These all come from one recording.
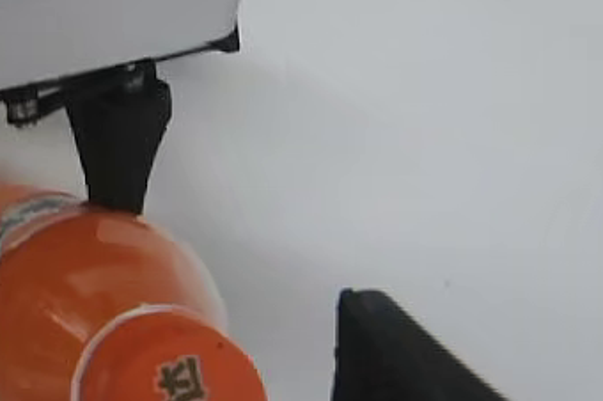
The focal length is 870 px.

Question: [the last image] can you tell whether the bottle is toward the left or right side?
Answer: left

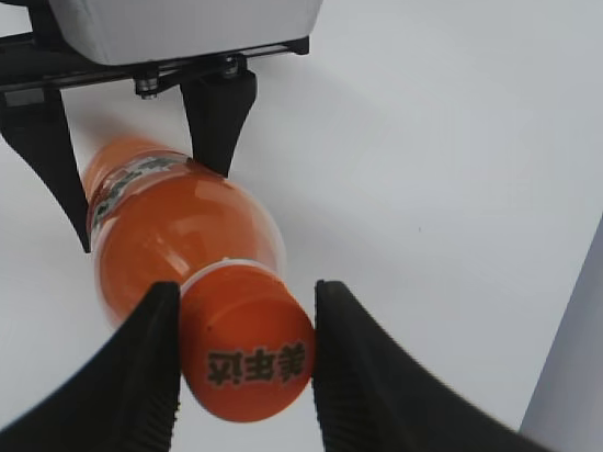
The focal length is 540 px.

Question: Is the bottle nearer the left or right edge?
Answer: left

